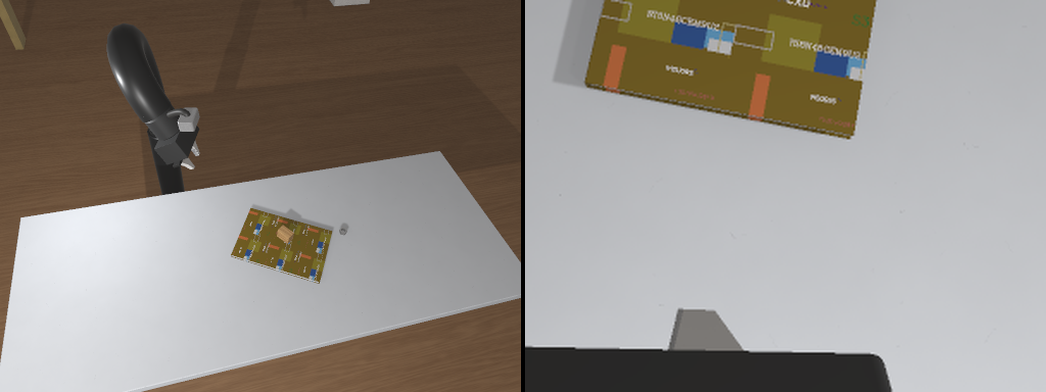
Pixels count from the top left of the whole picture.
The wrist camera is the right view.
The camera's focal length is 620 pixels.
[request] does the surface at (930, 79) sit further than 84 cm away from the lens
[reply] No
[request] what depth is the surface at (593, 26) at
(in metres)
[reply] 0.383 m.
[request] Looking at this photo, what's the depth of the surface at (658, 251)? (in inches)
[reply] Roughly 14.4 in.
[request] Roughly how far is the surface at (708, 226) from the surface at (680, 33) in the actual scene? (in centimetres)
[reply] Straight line: 11.9 cm.
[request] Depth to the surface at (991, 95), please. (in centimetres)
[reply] 40.7 cm or so.
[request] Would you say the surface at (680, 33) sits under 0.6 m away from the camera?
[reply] Yes
